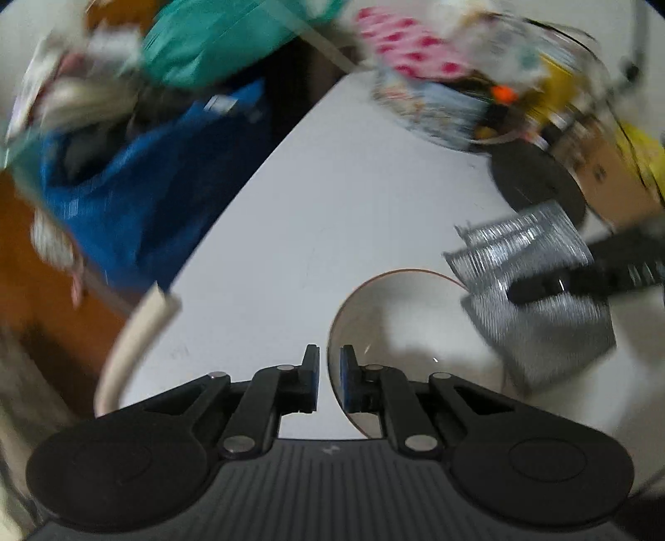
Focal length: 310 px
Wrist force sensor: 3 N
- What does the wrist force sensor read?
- The wrist force sensor reads 3 N.
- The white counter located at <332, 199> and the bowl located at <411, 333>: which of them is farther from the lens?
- the white counter
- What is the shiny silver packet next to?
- It is next to the round white dish with a brown rim.
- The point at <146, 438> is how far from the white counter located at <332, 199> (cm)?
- 28 cm
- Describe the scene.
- A black gripper is over a white table that holds a round white dish with a brown rim and a crinkled silver packet. Another dark gripper or tool reaches in from the right, near the packet. Behind are assorted items on the table, and bags sit to the left above a reddish-brown floor.
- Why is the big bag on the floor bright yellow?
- It's blue, not yellow.
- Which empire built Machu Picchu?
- The Inca Empire built Machu Picchu.
